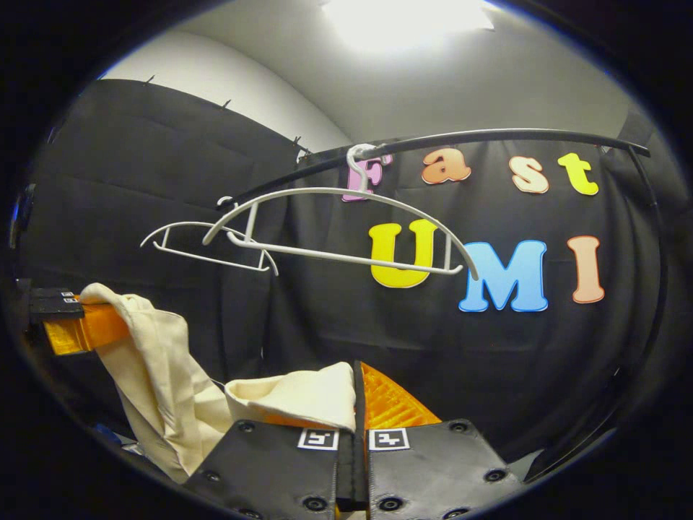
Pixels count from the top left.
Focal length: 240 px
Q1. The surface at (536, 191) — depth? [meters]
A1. 0.678

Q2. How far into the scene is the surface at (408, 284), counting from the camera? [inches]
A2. 33.8

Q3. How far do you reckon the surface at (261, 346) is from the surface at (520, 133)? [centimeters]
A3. 123.9

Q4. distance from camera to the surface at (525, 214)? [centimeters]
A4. 69.4

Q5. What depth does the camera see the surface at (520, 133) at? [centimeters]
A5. 17.6

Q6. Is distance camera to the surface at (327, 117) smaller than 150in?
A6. Yes.

